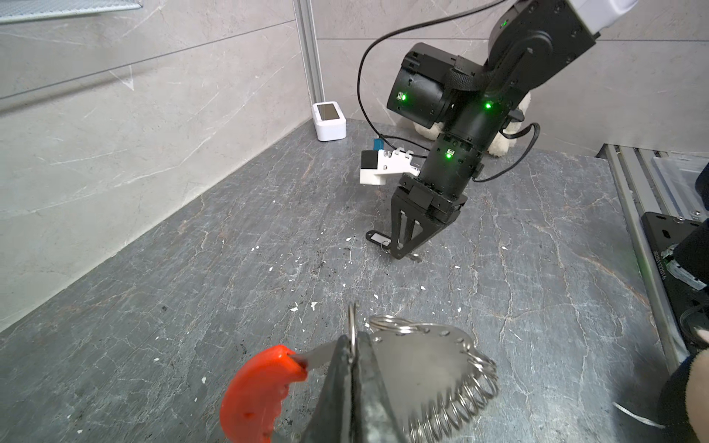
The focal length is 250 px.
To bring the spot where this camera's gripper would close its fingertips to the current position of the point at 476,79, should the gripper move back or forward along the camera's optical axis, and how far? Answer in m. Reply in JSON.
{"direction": "forward", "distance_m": 0.135}

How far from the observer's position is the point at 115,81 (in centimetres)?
39.2

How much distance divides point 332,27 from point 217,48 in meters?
0.310

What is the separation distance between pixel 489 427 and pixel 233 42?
723mm

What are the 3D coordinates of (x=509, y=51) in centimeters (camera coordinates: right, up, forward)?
(12.7, 12.2, 20.2)

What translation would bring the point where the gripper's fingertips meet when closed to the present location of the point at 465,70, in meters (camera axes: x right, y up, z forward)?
(0.106, 0.176, 0.141)

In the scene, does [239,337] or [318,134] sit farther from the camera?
[318,134]

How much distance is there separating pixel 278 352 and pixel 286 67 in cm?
73.2

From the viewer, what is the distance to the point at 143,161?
17.52 inches

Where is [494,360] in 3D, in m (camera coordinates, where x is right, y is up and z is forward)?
(0.145, -0.145, 0.257)

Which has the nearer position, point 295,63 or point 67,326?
point 67,326

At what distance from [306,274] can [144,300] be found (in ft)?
0.753

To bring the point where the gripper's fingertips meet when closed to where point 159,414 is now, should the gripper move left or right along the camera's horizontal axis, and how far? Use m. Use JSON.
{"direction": "left", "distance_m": 0.197}

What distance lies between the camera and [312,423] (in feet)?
0.201

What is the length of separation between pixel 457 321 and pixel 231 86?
24.10 inches

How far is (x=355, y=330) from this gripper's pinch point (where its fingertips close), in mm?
7

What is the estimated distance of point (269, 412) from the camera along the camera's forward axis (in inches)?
4.48

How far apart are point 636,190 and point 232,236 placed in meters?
0.688

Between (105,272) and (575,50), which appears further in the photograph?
(105,272)

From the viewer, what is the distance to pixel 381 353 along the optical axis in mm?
108

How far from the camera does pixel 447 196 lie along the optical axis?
27.3 centimetres

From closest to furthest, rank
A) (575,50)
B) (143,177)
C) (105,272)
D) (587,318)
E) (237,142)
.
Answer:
1. (575,50)
2. (587,318)
3. (105,272)
4. (143,177)
5. (237,142)

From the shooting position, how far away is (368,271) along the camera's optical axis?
0.350 metres

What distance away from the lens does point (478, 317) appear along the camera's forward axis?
11.41 inches

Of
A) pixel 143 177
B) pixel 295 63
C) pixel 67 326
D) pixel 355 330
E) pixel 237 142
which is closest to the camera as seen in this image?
pixel 355 330

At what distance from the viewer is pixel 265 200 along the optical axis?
0.488 meters

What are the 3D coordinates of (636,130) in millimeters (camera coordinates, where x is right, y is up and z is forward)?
(564, 151, 494)
